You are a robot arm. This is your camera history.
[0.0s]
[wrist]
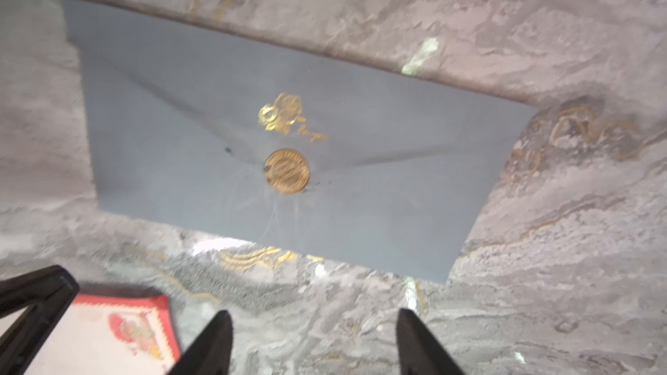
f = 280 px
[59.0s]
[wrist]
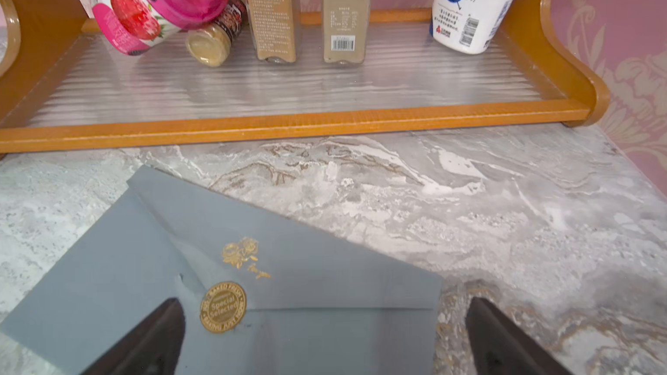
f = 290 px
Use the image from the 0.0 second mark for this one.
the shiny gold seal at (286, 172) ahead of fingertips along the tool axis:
0.074 meters
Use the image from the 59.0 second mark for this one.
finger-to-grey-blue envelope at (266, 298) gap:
0.081 meters
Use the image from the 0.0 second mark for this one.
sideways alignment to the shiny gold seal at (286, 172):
0.015 meters left
